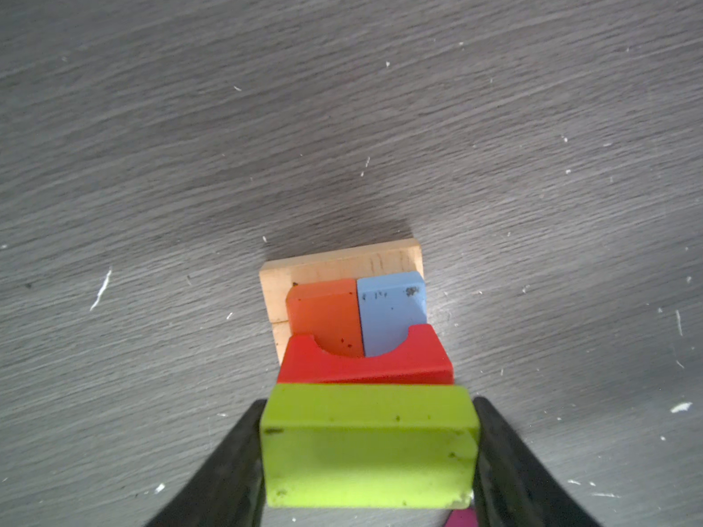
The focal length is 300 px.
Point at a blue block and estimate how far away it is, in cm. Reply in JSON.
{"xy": [393, 307], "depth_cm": 12.8}
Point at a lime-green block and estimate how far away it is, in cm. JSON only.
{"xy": [357, 445], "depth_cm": 8.1}
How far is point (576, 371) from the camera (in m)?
0.177
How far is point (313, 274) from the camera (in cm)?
13.8
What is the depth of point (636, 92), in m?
0.143
